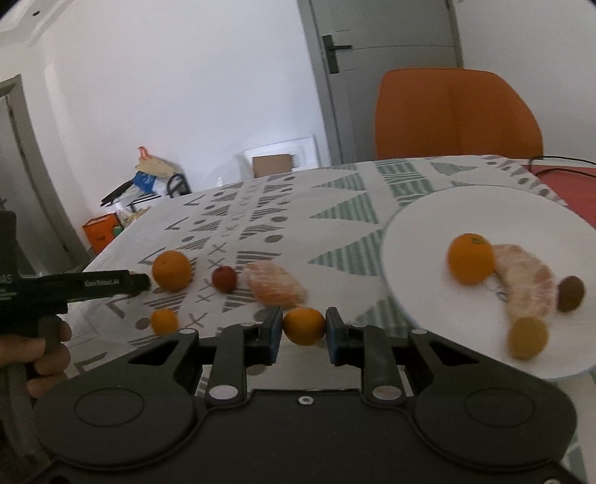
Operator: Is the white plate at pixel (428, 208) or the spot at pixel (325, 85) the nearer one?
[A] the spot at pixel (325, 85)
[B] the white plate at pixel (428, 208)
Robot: [B]
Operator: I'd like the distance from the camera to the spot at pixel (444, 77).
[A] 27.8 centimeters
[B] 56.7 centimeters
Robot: [B]
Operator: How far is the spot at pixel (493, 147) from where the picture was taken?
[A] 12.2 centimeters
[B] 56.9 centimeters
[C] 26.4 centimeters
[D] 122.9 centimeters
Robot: [B]
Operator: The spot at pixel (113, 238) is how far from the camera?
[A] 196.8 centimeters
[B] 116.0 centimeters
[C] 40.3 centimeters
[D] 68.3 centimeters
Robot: [A]
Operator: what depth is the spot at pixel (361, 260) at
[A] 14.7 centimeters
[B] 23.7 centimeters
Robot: [B]
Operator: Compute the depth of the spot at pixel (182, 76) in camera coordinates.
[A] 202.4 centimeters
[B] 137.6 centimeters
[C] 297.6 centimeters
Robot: [B]
